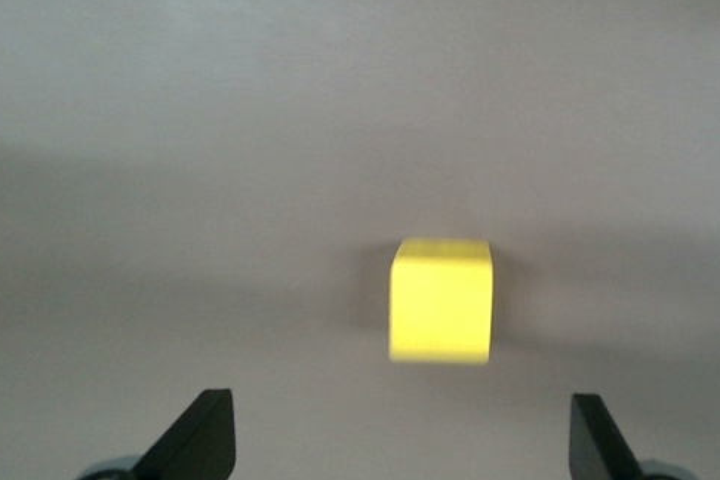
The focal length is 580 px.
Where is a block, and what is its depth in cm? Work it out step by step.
Position in the image: (442, 302)
Edges: (388, 301), (494, 301)
Size in pixels = 494 - 388 = 106 px
Real size ~ 5.1 cm
Depth = focal length * real size / size in pixels = 580 * 5.1 / 106 = 27.9 cm
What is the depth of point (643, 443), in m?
0.336
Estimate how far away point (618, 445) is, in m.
0.121
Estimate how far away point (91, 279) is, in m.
0.336
